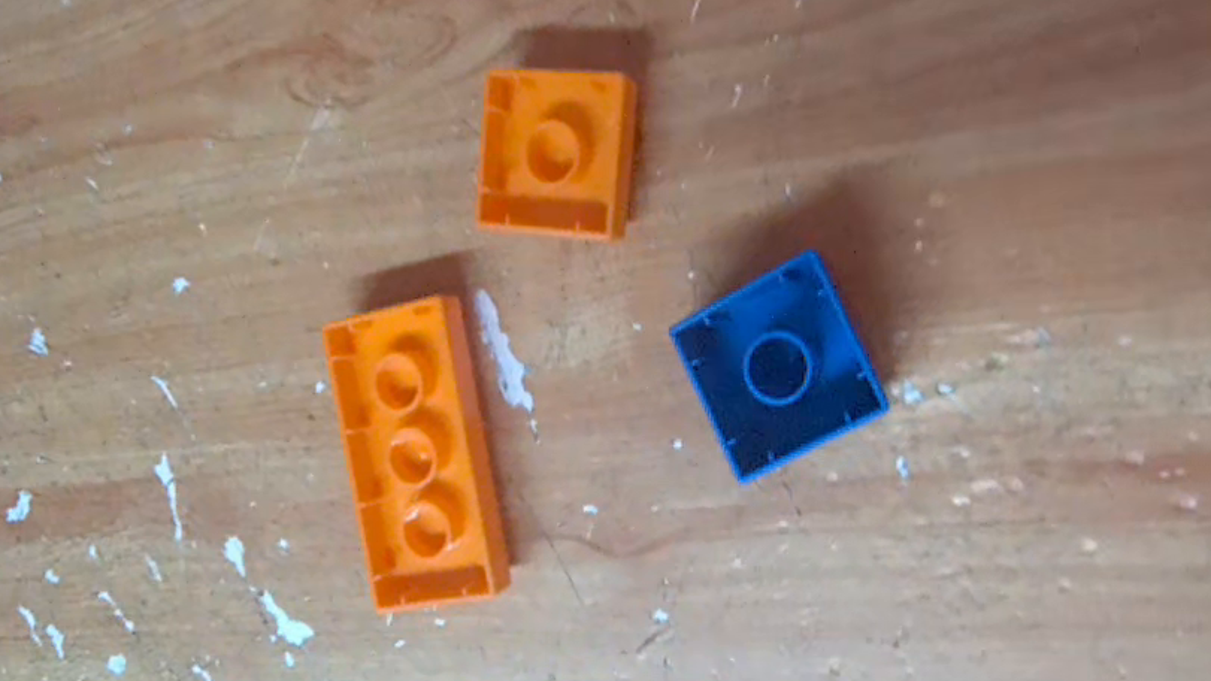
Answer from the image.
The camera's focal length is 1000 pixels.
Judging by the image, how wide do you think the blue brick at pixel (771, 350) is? about 0.032 m
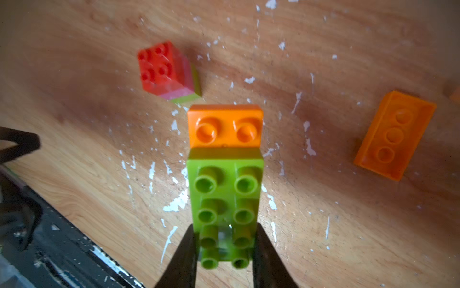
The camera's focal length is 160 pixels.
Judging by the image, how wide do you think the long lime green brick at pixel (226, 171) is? about 0.032 m
